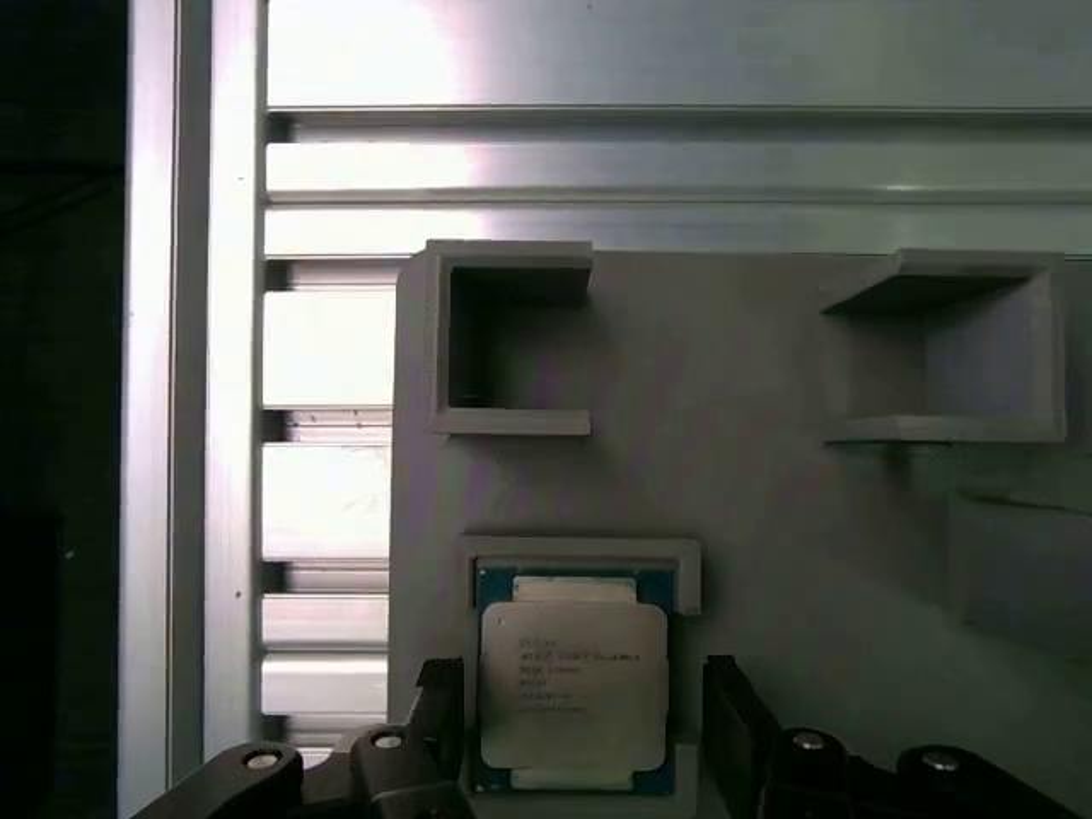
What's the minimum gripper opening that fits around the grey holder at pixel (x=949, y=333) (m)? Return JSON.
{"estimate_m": 0.048}
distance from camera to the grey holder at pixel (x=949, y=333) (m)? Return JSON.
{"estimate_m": 0.160}
